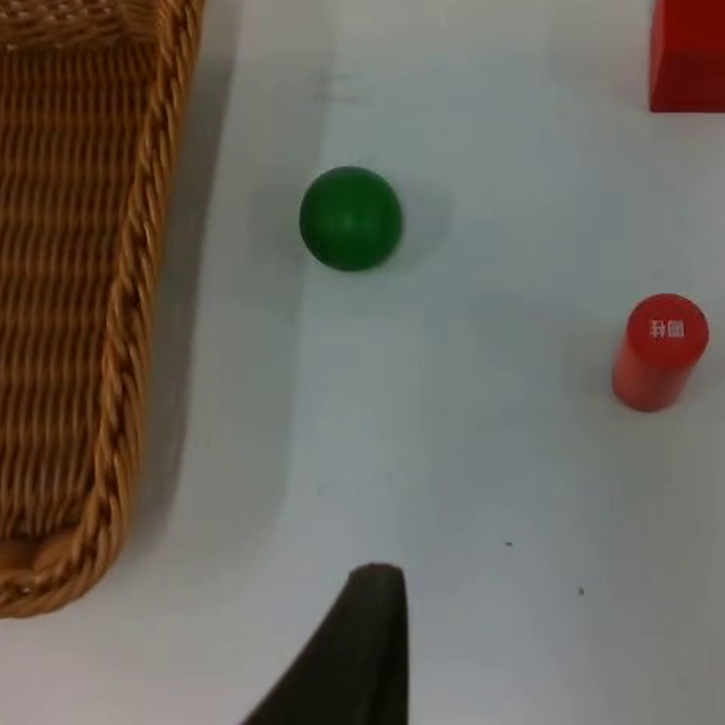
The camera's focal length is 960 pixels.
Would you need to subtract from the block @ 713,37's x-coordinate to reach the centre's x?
Yes
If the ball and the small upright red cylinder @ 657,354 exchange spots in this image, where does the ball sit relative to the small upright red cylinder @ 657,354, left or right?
Right
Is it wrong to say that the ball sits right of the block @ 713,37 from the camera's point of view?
Yes
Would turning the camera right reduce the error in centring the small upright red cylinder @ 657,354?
Yes
